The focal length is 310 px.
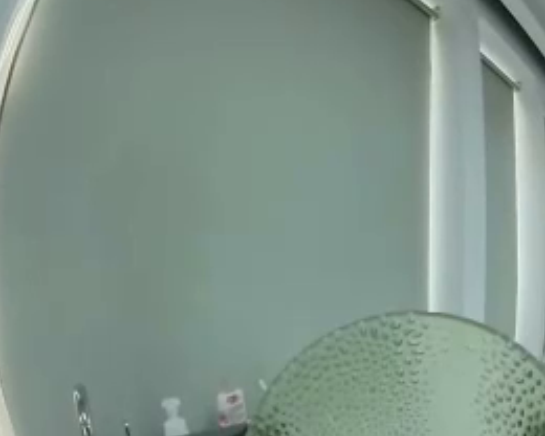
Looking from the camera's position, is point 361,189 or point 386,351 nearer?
point 386,351

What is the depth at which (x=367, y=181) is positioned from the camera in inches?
45.81

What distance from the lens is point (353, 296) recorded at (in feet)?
3.553

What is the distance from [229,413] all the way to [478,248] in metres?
1.193

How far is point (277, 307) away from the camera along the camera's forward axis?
96.9cm

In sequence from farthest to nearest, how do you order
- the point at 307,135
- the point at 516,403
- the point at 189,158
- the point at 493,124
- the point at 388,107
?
the point at 493,124, the point at 388,107, the point at 307,135, the point at 189,158, the point at 516,403

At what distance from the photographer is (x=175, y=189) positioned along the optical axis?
895mm

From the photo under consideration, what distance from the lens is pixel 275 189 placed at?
3.314 ft

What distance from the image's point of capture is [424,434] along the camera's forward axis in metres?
0.076

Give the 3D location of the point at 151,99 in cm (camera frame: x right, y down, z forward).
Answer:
(-32.8, -30.8, 88.8)

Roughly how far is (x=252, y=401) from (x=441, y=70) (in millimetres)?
1609

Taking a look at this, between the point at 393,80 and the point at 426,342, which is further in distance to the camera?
the point at 393,80

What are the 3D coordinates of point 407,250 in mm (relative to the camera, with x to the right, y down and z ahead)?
(541, 127, 1216)

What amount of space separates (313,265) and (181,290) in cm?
40.5

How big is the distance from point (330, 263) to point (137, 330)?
1.975ft

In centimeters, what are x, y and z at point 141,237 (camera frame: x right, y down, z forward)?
(-32.9, 4.3, 84.8)

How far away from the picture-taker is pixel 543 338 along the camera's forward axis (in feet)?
4.819

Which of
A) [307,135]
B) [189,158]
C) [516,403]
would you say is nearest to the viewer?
[516,403]

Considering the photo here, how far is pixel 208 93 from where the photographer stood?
0.953 metres

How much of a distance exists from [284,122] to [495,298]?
1.546m

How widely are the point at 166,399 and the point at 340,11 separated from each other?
1.421 m

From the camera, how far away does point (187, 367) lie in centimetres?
84.4
